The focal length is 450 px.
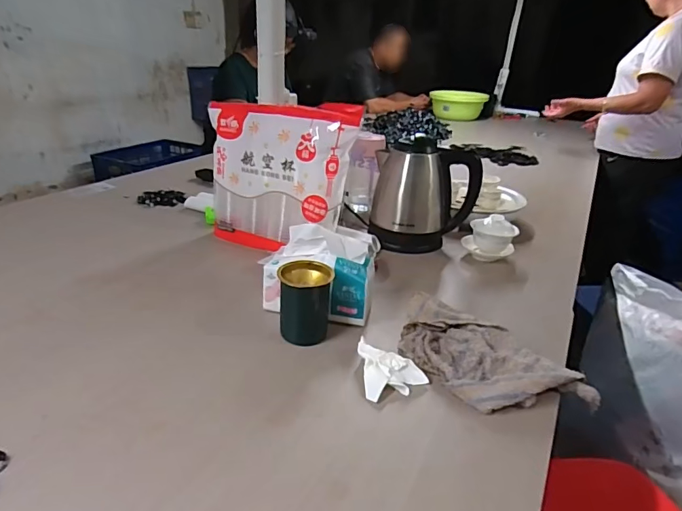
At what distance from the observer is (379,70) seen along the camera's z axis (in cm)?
275.4

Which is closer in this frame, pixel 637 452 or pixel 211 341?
pixel 211 341

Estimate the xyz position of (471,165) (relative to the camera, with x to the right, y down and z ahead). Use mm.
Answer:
(256, -180, 916)

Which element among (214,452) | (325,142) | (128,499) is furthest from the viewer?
(325,142)

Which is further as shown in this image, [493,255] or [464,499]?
[493,255]

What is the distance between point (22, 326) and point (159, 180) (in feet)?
2.24

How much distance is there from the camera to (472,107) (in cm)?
253.9

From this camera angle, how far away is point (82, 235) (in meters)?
0.96

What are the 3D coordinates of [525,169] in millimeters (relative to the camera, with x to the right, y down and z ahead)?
(649, -304, 1651)

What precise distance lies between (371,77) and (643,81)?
54.04 inches

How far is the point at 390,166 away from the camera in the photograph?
925 mm

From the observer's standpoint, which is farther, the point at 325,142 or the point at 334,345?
the point at 325,142

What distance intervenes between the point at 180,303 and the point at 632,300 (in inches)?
38.79

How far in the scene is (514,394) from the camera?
54.1cm

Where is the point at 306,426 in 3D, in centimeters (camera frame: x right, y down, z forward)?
(-3.9, 19.0, 49.9)

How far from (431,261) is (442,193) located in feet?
0.47

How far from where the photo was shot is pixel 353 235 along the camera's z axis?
93.7cm

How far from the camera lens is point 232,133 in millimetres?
856

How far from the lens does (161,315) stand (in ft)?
2.29

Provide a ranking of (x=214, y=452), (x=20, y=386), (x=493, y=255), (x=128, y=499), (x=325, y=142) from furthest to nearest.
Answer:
(x=493, y=255) > (x=325, y=142) > (x=20, y=386) > (x=214, y=452) > (x=128, y=499)

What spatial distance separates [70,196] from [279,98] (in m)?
0.63

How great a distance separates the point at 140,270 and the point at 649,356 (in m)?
1.01

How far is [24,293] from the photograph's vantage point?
2.393ft
